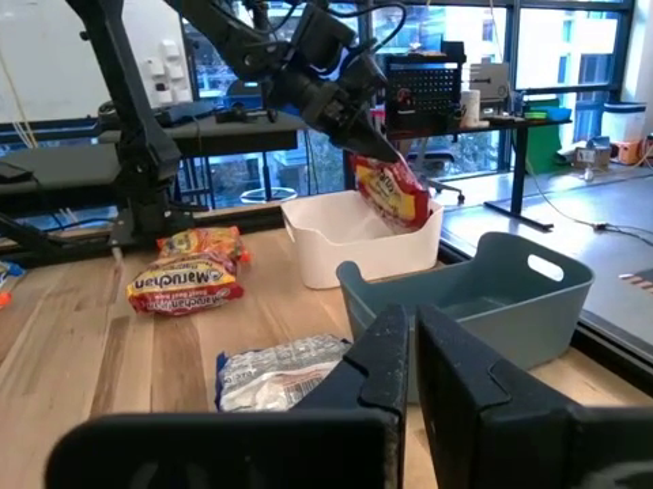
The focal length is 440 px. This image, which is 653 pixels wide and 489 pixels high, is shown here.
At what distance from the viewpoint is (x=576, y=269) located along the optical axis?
0.376 meters

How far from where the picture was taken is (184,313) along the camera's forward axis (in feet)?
1.673

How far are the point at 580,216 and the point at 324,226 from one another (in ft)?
10.301

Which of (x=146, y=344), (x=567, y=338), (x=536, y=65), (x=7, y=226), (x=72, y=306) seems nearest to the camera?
(x=567, y=338)

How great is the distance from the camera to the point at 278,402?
31.6 centimetres

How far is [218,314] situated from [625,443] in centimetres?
50.2

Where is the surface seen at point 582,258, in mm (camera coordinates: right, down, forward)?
(1526, 85, 2472)

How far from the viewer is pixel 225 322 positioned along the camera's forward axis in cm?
49.2

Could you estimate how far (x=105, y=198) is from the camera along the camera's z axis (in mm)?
964

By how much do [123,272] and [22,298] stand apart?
11.5 cm

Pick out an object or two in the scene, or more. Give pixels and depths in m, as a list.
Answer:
- pink-red packet (392, 190): 0.600 m

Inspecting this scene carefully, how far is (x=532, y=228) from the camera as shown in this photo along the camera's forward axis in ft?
9.932

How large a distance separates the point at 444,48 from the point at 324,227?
2.112 meters

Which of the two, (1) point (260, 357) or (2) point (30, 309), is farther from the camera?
(2) point (30, 309)

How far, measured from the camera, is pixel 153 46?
2.691m

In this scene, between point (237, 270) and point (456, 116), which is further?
point (456, 116)

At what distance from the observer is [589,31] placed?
4210mm

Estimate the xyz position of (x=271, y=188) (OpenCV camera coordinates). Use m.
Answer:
(-0.422, -0.443, 3.540)
